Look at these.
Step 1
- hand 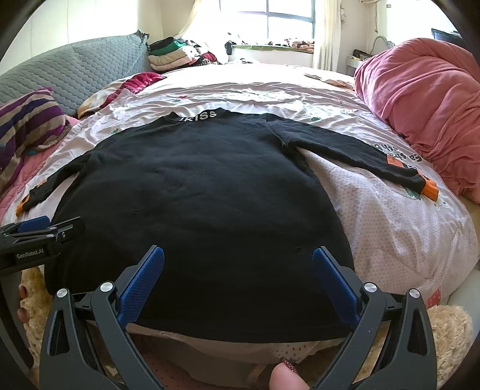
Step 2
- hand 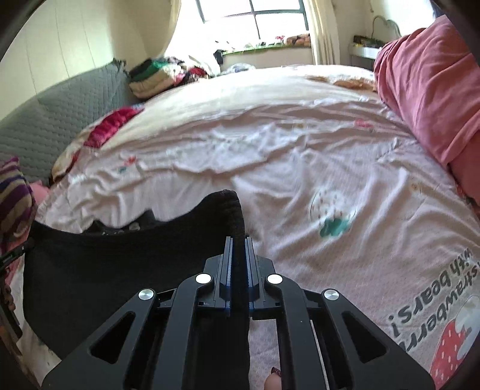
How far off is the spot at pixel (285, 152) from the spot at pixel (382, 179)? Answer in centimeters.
16.4
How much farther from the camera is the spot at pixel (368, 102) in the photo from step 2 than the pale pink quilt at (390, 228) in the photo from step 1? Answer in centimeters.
21.8
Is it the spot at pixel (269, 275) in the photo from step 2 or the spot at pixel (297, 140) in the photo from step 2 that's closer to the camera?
spot at pixel (269, 275) in the photo from step 2
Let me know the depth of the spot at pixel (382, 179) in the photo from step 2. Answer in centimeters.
20.1
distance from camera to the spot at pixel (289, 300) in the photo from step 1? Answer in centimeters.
14.0
